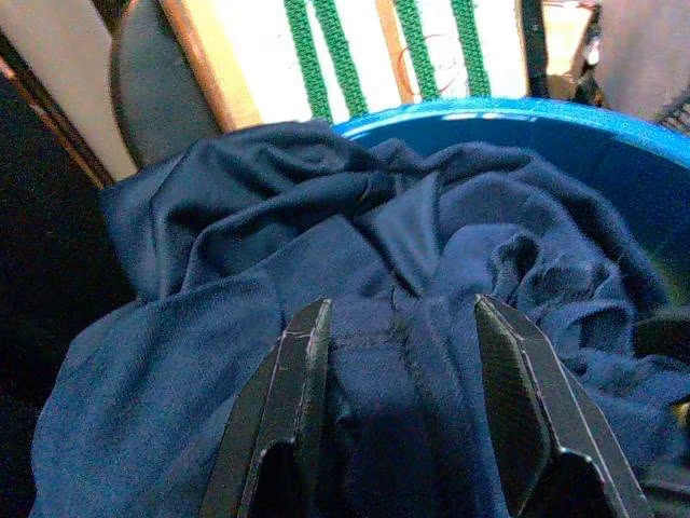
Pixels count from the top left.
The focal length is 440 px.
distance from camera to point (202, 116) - 34.1 centimeters
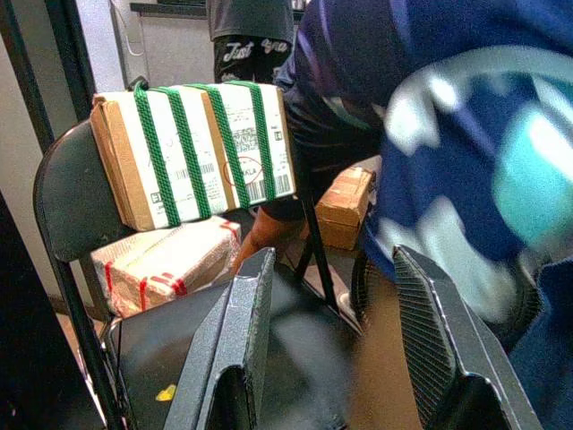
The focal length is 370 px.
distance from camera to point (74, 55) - 81.7 centimeters
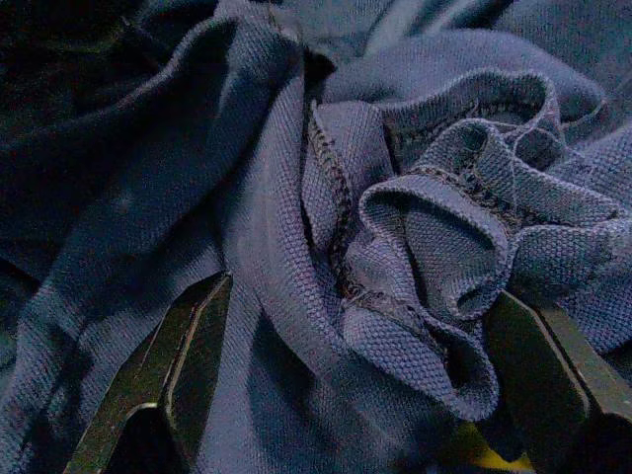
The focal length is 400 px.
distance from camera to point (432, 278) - 10.0 centimeters
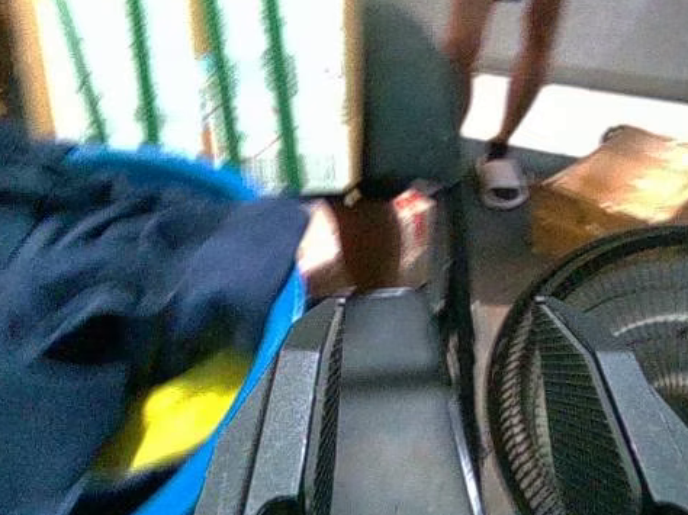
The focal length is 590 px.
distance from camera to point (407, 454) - 52.1 centimeters
